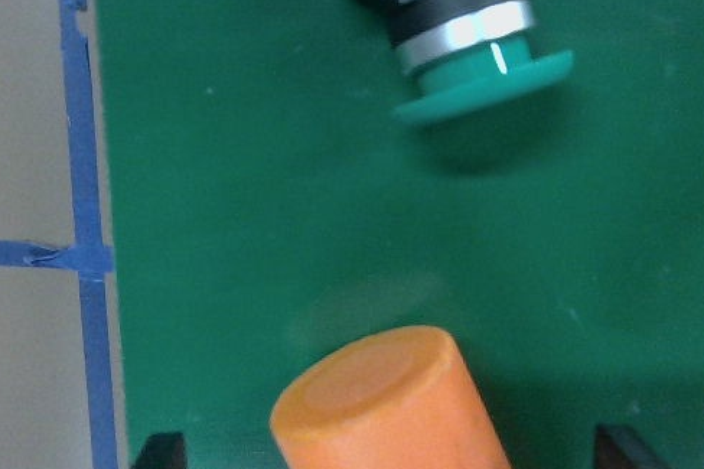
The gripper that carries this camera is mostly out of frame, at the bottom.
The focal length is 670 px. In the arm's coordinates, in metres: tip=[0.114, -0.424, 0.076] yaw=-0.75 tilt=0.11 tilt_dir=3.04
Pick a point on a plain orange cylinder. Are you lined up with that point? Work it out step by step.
Plain orange cylinder: at (400, 433)
Spot straight below the gripper: (386, 448)
Gap right in the picture ~ 0.003 m
Gap up in the picture ~ 0.018 m
Picture right, in the arm's axes = (cos(yaw), sin(yaw)) = (cos(-0.75), sin(-0.75)) = (0.732, -0.682)
Picture up, in the arm's axes = (-sin(yaw), cos(yaw)) = (0.682, 0.732)
Move = gap right * picture right + gap up * picture up = 0.003 * (0.732, -0.682) + 0.018 * (0.682, 0.732) = (0.014, 0.011) m
Goal = tip + move = (0.114, -0.424) + (0.014, 0.011) = (0.128, -0.413) m
Distance to move = sqrt(0.014**2 + 0.011**2) = 0.018 m
Lined up (within 0.02 m)? 0.018 < 0.02, so yes
